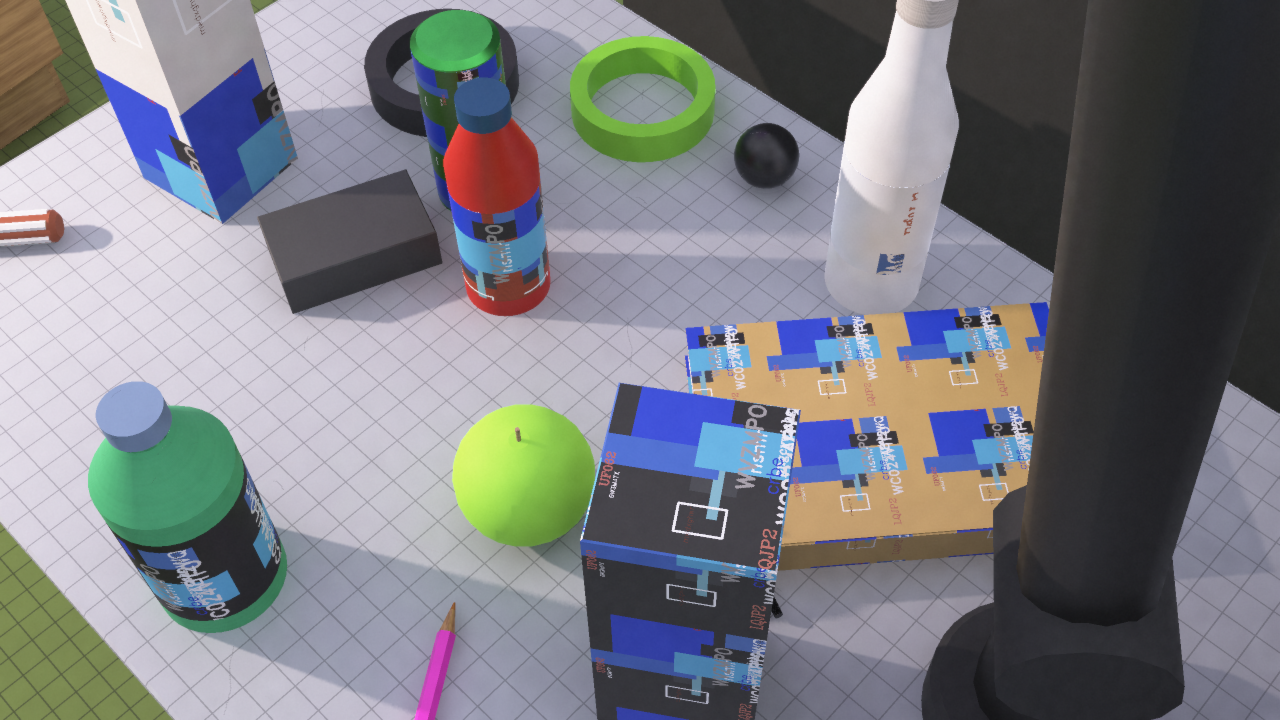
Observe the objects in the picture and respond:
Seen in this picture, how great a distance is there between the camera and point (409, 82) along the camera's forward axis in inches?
38.22

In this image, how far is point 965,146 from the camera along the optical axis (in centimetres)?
115.3

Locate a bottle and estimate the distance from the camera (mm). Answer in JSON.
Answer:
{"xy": [496, 202], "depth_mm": 762}

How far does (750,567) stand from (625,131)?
18.17 inches

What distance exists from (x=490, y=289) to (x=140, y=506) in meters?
0.266

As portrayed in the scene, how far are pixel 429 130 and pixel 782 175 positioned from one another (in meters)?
0.227

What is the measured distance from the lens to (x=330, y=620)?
72.7 centimetres

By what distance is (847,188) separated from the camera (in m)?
0.776

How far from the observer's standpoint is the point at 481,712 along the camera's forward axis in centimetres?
69.6

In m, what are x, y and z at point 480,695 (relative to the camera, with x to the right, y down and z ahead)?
(-0.082, 0.173, 0.701)

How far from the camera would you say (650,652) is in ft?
1.924

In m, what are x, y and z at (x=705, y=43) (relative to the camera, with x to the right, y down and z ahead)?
(0.064, -0.307, 1.323)

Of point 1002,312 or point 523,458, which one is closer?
point 523,458

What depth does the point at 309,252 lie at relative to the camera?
83.7 cm

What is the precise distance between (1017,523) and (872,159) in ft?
0.786

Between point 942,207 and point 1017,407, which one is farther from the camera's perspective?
point 942,207

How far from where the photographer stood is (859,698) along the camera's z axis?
698 millimetres

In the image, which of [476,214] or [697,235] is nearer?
[476,214]
